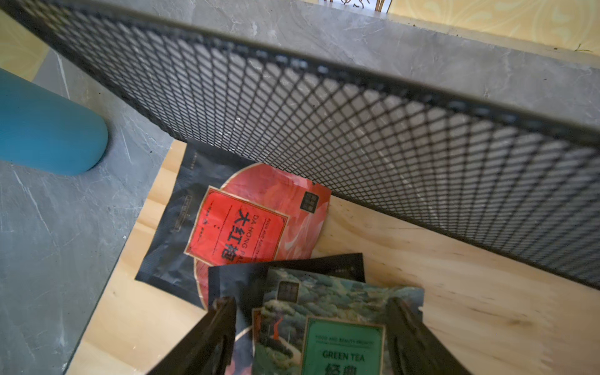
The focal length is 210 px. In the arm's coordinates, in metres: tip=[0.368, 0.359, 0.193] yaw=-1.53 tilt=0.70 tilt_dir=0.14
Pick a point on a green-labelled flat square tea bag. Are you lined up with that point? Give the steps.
Green-labelled flat square tea bag: at (343, 327)
Where the gripper would land if lowered vertically: (308, 307)
Offset right in the picture ≈ 0.016 m
Offset up in the picture ≈ -0.008 m
Picture right, in the arm's axes = (cos(yaw), sin(yaw)) = (cos(-1.53), sin(-1.53)) = (0.041, -0.999)
Picture up, in the arm's axes = (-sin(yaw), cos(yaw)) = (0.999, 0.041)
Move = offset right × picture right + offset up × picture up = 0.016 × (0.041, -0.999) + (-0.008) × (0.999, 0.041) = (-0.007, -0.016) m
Target = tip + move = (0.368, 0.359) + (-0.007, -0.016) = (0.361, 0.343) m
Length of the move = √((-0.007)² + (-0.016)²) = 0.017 m
Lined up (within 0.02 m)? 0.017 < 0.02, so yes
